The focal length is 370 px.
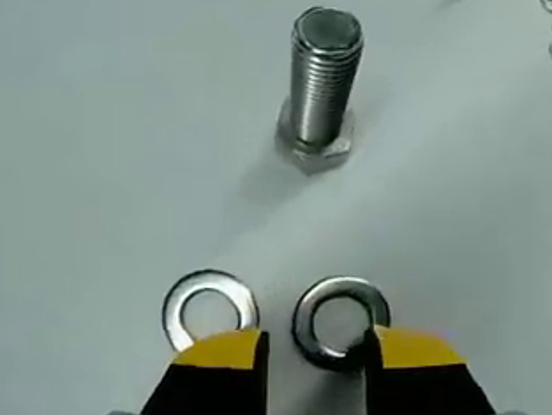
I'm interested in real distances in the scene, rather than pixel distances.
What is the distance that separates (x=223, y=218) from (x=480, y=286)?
0.109 meters

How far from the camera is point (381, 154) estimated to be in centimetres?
15.1

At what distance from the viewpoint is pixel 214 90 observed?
0.529 feet

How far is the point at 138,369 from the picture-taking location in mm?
132

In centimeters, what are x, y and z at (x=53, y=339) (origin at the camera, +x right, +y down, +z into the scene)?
(-9.7, 6.0, 13.5)

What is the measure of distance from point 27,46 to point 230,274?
7.25 inches

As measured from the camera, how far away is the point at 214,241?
14.4 centimetres

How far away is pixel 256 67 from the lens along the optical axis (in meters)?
0.164

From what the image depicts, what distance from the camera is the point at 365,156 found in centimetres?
15.1

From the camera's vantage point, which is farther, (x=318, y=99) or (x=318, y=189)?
(x=318, y=189)

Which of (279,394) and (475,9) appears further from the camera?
(475,9)

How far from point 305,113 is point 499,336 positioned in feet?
0.394

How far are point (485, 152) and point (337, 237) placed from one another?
0.263ft

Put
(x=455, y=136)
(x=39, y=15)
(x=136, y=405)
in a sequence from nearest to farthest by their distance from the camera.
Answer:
(x=136, y=405), (x=455, y=136), (x=39, y=15)

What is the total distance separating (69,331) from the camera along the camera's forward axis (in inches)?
5.35

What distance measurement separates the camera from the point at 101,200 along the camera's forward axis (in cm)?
15.0

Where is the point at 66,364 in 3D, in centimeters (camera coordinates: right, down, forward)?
(-9.1, 6.9, 13.2)

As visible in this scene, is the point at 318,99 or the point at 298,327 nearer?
the point at 318,99

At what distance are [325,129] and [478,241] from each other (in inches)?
3.18

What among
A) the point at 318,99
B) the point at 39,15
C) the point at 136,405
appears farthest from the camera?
the point at 39,15

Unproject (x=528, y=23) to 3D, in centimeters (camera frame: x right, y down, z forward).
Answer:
(15.5, -11.0, 17.0)

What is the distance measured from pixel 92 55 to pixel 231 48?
7.8 cm

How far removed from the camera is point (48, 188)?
0.498ft
